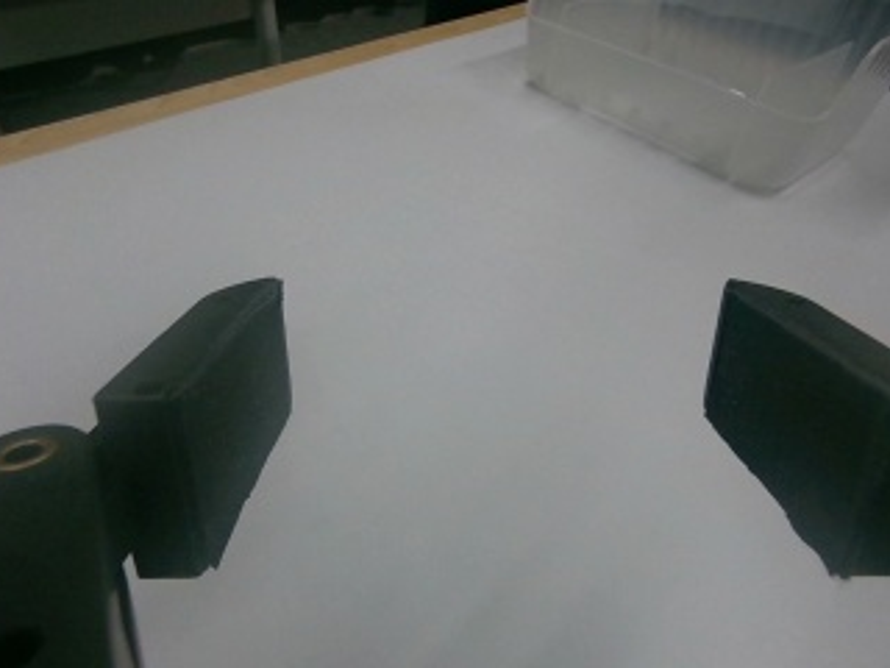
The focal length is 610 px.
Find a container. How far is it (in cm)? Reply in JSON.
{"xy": [730, 118], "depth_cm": 36.3}
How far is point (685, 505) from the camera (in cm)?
20.9
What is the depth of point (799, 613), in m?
0.184
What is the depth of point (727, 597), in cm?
18.6
